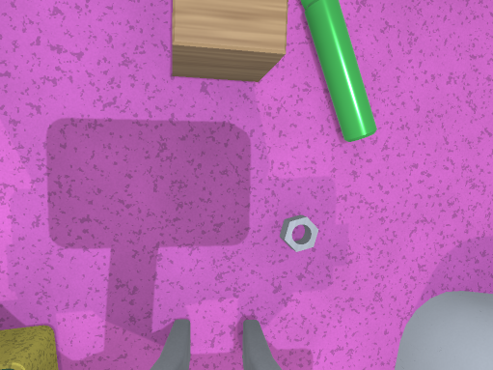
- the block located at (230, 3) offset left or right of the fingertips: Right 0.4 cm.
- range to the block located at (230, 3): 9.4 cm.
- Wrist image vertical direction from the tool axis for the drill bit: Up.
- lateral gap from the gripper to the drill bit: Right 4.3 cm.
